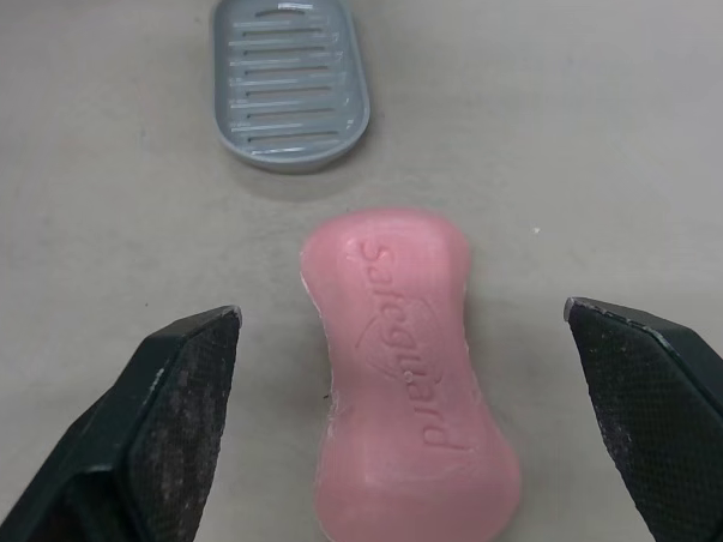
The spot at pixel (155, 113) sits 18.5 cm from the camera.
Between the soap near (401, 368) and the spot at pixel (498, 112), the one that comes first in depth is the soap near (401, 368).
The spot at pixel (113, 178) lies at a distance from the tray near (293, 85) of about 7.9 cm.
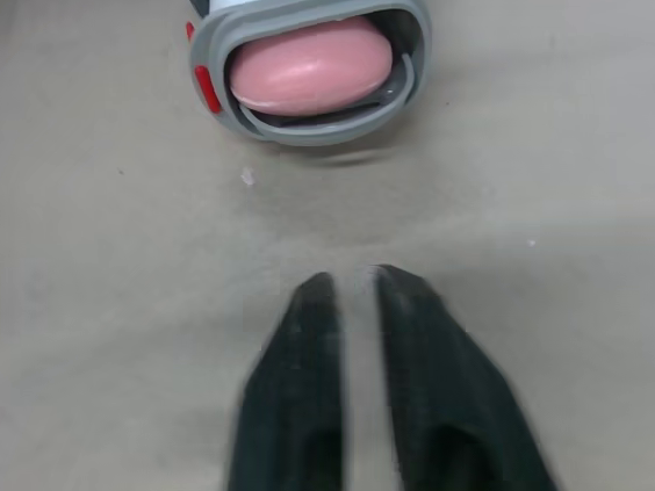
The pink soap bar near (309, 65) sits 12.2 cm from the camera.
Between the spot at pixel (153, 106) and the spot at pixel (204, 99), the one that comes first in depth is the spot at pixel (204, 99).
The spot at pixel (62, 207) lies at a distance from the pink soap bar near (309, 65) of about 10.0 cm.
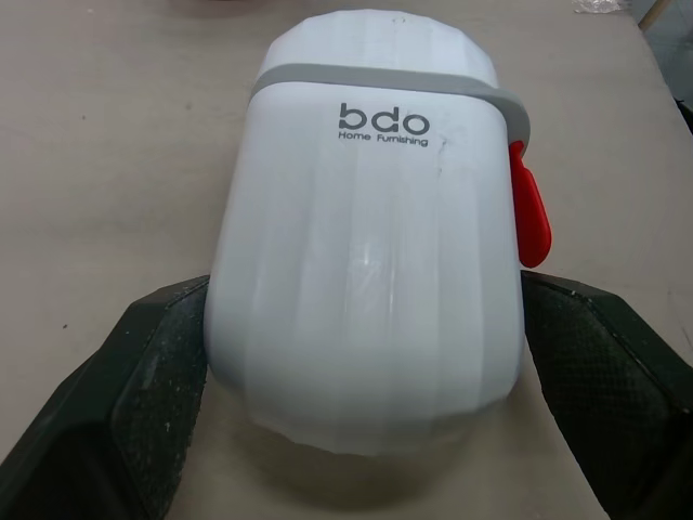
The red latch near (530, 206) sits 9.8 cm from the camera.
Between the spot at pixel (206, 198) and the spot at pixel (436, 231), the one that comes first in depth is the spot at pixel (436, 231).
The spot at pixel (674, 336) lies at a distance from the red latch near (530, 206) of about 5.1 cm.
